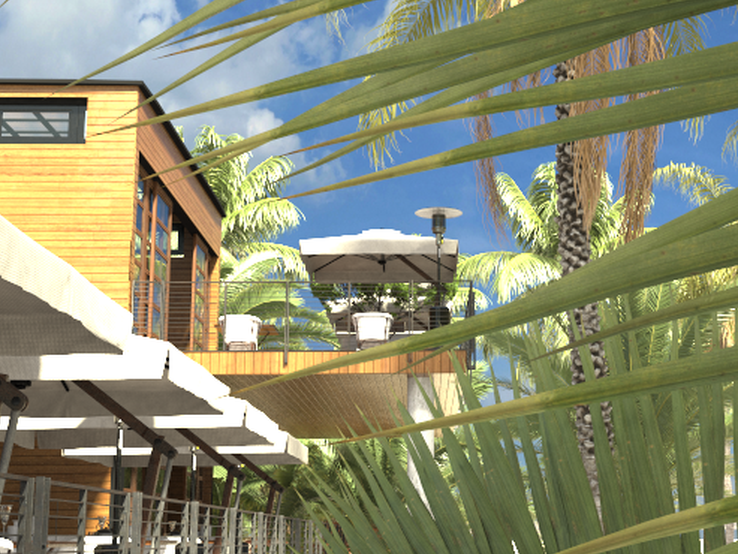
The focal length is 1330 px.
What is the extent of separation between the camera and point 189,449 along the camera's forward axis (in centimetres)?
1398

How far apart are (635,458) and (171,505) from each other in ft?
82.6

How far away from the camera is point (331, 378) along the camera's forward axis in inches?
748

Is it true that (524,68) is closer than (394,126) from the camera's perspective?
No

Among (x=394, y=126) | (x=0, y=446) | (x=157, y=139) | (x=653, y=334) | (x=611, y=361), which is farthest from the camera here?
(x=157, y=139)

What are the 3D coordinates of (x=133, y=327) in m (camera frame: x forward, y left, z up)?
(19.72, 3.36, -0.72)

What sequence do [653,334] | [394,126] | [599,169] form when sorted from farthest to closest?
[653,334] → [599,169] → [394,126]

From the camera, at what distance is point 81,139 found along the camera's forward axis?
1929 centimetres

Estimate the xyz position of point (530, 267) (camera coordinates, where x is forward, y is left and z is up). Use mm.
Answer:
(45161, -5531, 331)

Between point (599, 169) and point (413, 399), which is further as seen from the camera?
point (413, 399)

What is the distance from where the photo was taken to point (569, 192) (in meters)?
15.5

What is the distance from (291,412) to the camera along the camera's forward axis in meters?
24.1

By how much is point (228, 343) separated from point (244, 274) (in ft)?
50.8

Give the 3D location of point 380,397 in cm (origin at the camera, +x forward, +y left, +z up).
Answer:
(2172, -21, -196)

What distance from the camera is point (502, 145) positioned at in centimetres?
25

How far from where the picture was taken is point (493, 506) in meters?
1.29

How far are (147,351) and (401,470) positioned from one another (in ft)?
21.6

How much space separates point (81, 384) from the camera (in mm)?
9123

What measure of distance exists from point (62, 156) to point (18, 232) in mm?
14389

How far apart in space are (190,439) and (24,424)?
164 cm

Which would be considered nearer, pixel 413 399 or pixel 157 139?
pixel 413 399

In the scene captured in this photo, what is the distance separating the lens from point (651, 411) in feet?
3.55

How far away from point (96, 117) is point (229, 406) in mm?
8979
